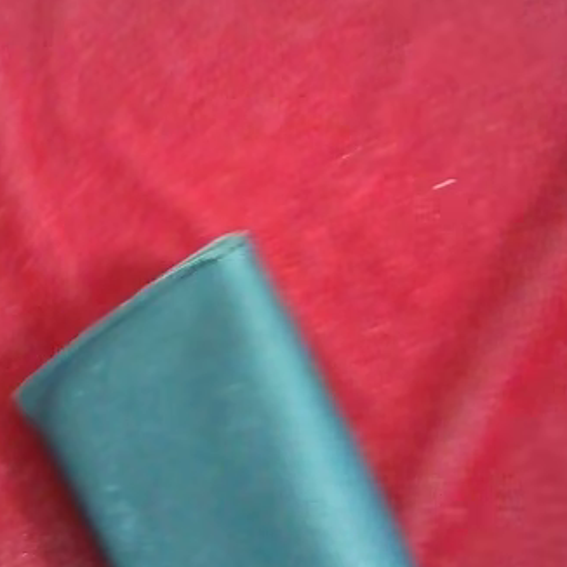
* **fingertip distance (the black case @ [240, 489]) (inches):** 5.0
